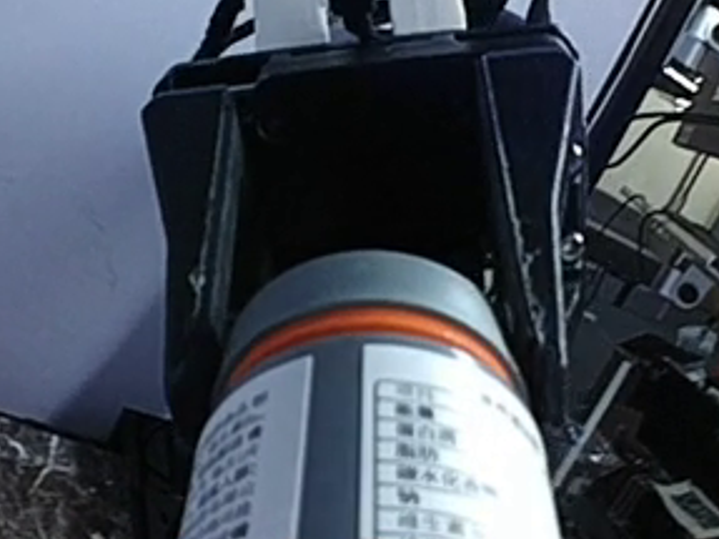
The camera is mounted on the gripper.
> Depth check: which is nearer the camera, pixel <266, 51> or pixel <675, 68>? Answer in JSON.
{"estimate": "pixel <266, 51>"}
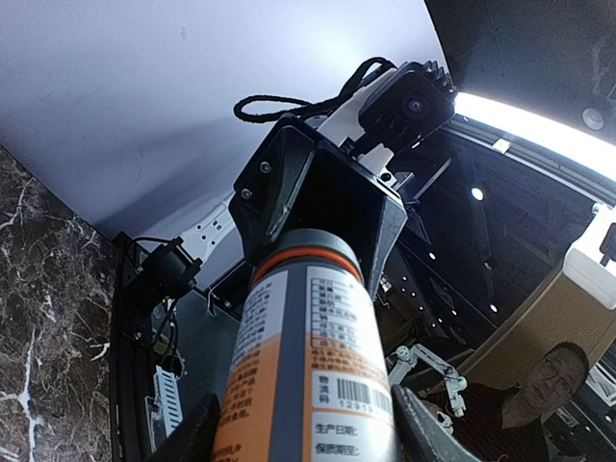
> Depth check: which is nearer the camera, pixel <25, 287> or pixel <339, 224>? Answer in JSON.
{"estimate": "pixel <339, 224>"}
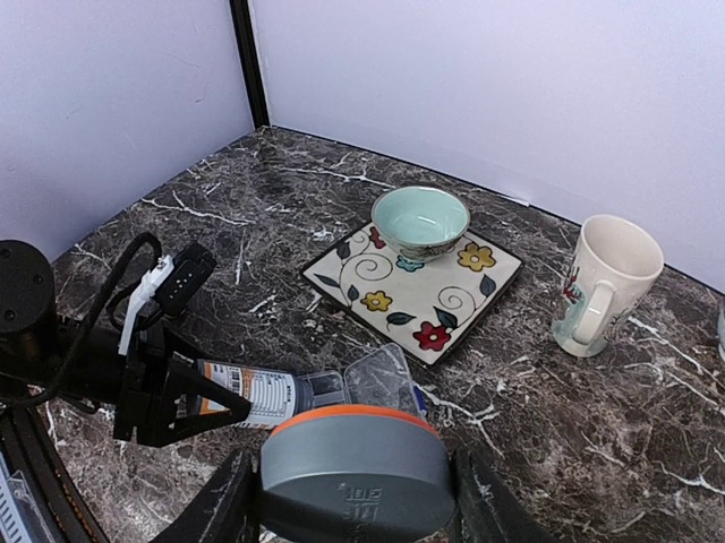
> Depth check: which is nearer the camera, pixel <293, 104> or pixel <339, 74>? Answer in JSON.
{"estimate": "pixel <339, 74>"}
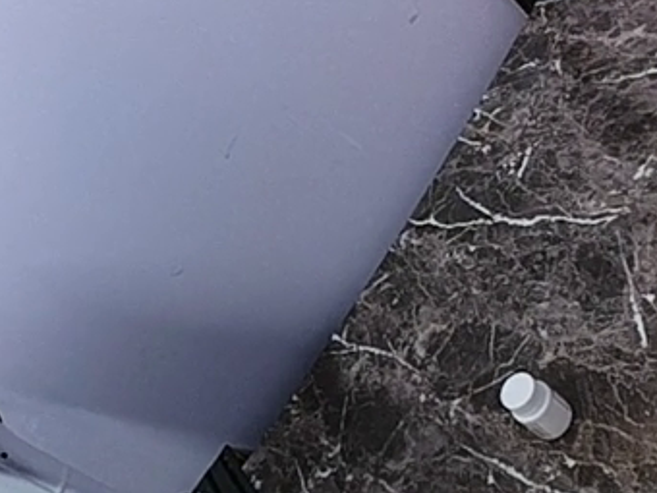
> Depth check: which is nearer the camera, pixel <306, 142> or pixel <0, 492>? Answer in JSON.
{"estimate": "pixel <0, 492>"}
